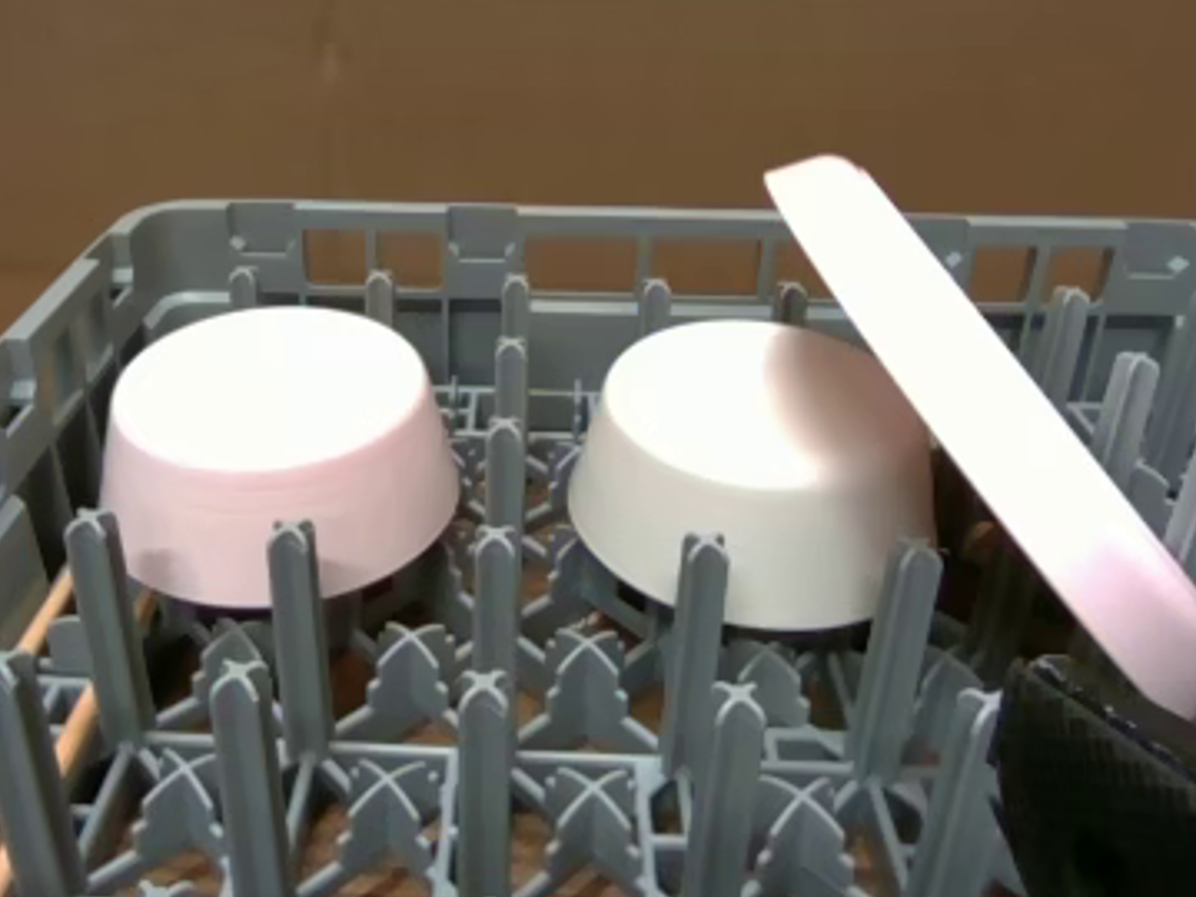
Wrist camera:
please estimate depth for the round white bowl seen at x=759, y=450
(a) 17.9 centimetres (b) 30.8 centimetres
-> b
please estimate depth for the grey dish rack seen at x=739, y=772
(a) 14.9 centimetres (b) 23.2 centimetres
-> b
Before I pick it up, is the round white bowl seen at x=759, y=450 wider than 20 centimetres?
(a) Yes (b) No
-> b
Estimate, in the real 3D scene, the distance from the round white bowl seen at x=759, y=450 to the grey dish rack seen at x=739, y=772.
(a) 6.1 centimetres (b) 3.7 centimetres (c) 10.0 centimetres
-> c
